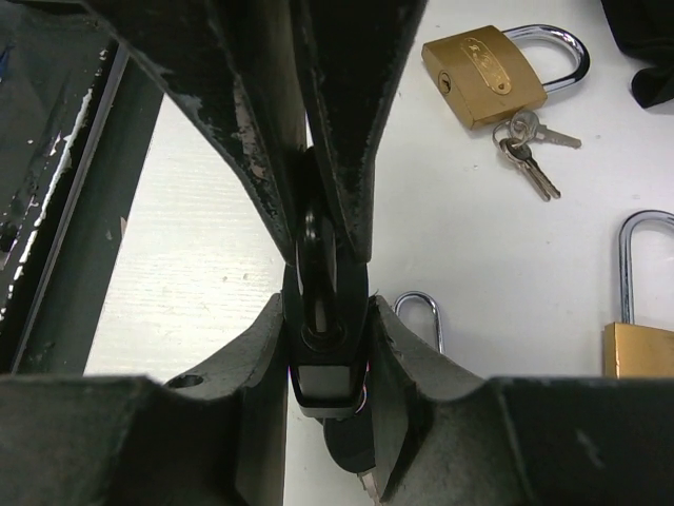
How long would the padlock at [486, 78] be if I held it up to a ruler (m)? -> 0.100 metres end to end.
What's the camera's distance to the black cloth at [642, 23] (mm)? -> Somewhere near 260 millimetres.
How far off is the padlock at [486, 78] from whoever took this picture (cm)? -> Depth: 24.1 centimetres.
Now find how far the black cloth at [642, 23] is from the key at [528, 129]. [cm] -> Looks like 11.4 centimetres.
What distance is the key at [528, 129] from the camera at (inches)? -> Maybe 9.4 inches.
